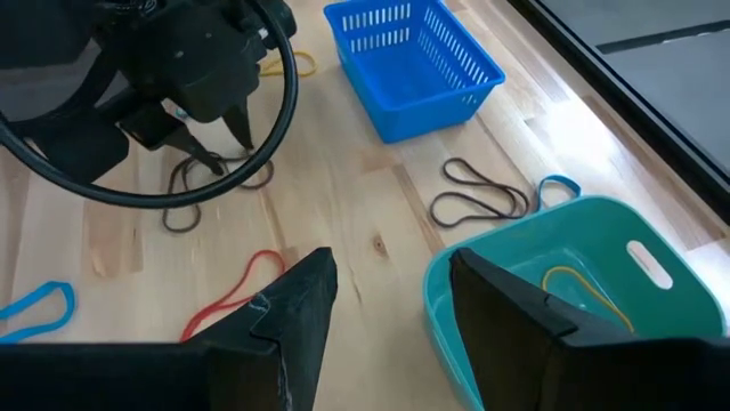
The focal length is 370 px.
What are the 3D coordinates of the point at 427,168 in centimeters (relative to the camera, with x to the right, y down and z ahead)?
(5.6, -3.1, 32.3)

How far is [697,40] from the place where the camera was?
1.802 m

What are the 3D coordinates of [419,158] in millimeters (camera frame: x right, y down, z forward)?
(50, -40, 329)

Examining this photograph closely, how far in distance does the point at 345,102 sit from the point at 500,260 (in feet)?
0.684

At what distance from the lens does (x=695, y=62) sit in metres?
1.714

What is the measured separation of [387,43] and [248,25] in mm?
224

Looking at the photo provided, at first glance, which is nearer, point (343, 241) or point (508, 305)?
point (508, 305)

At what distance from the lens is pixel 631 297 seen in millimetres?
248

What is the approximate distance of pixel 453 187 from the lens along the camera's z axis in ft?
1.029

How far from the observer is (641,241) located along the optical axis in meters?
0.234

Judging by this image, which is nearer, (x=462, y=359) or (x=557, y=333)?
(x=557, y=333)

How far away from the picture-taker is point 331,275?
0.101 metres

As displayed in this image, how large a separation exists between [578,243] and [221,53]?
26.8cm

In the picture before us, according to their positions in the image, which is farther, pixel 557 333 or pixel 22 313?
pixel 22 313

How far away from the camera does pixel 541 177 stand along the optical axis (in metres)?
0.320

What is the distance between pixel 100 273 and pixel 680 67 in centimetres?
228.1

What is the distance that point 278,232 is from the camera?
28.8cm

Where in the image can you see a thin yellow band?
(583,289)
